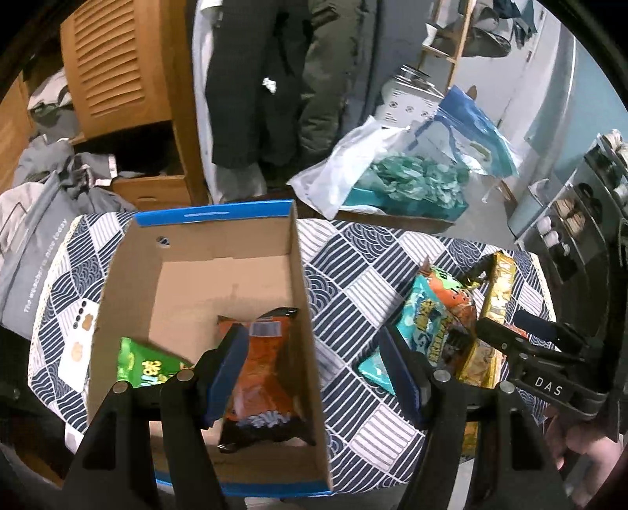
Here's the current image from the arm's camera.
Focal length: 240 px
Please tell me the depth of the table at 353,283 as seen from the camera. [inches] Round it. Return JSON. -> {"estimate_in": 13}
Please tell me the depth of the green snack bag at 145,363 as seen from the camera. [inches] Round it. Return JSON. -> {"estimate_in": 8}
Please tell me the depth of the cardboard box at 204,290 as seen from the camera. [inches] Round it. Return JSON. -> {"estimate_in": 13}
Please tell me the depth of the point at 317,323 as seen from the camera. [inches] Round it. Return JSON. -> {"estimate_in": 12}
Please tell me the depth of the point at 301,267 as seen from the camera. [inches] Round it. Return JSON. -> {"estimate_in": 9}
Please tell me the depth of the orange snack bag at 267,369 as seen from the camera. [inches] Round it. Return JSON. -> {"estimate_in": 8}
